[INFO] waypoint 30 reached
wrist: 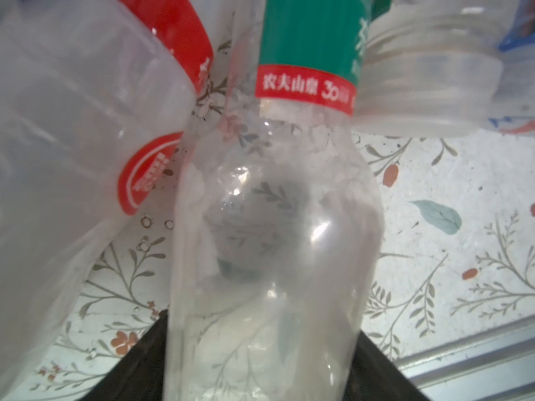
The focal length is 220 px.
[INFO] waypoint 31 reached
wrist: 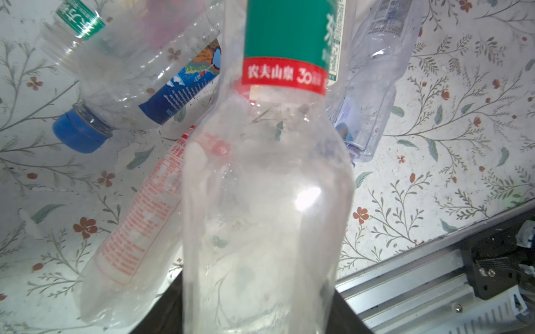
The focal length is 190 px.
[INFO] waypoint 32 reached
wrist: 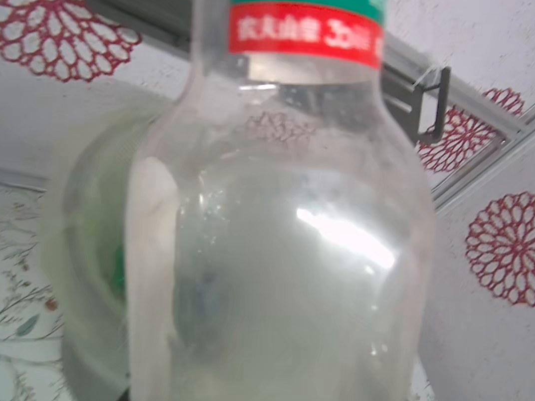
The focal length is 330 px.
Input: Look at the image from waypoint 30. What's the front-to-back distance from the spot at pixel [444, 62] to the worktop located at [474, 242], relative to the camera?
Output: 60mm
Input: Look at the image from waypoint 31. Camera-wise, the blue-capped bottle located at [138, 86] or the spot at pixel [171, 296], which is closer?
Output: the spot at pixel [171, 296]
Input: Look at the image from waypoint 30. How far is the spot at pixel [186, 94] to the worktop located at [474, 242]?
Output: 157mm
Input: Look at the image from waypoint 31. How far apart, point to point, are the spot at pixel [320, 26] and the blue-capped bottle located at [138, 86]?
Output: 121mm
